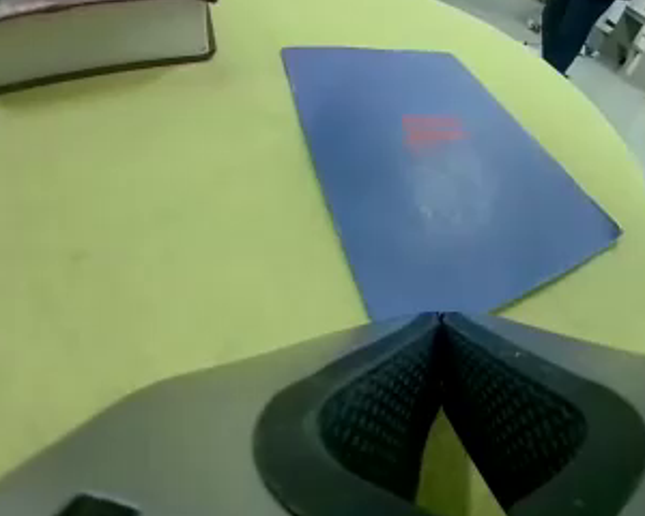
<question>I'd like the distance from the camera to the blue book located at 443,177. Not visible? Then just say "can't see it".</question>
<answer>16 centimeters</answer>
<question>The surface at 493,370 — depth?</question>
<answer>8 centimeters</answer>
